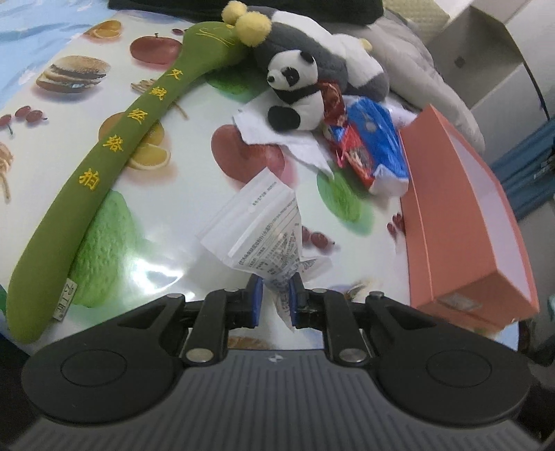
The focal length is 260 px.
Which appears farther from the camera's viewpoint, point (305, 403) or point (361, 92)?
point (361, 92)

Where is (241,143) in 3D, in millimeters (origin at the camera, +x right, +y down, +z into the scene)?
(-39, -81, 274)

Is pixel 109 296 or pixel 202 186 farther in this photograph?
pixel 202 186

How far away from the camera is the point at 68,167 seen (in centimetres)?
16.5

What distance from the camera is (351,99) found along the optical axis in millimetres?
327

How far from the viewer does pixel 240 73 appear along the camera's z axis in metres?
0.340

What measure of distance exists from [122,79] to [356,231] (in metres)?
0.333

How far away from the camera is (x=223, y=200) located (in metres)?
0.229

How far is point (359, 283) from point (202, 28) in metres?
0.379

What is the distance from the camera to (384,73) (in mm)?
393

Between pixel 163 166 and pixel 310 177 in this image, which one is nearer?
pixel 163 166

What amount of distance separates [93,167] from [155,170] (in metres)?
0.062

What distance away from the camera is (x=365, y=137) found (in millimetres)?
341

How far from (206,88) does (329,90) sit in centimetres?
15.7

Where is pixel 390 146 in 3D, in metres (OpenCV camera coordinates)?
(0.151, -0.096, 0.316)

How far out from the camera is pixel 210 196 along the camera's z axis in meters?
0.224

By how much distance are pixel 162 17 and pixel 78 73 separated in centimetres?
23.2

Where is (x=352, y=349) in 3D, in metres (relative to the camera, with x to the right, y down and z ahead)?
(0.020, 0.036, 0.062)

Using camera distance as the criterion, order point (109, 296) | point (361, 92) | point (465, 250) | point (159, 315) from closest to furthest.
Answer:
point (159, 315) < point (109, 296) < point (465, 250) < point (361, 92)

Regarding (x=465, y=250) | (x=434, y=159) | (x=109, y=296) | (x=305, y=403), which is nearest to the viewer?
(x=305, y=403)

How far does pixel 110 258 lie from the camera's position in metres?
0.156

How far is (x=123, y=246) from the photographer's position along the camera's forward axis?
0.165 meters

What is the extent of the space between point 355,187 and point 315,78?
15.1 centimetres
